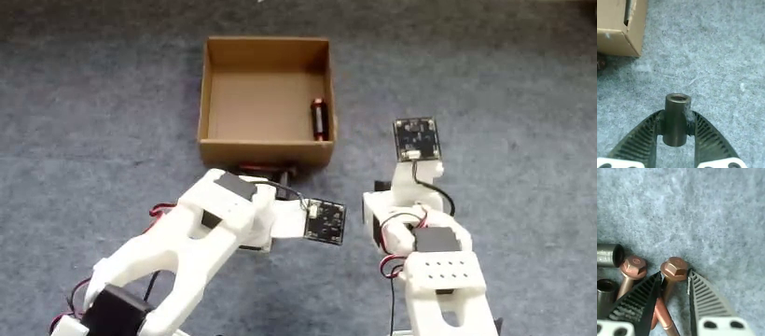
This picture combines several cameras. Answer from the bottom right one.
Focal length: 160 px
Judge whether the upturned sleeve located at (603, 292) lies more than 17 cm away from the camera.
Nope.
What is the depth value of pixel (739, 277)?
About 12.0 cm.
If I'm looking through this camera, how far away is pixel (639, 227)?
About 11.4 cm.
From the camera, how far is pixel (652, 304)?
About 10.7 cm.
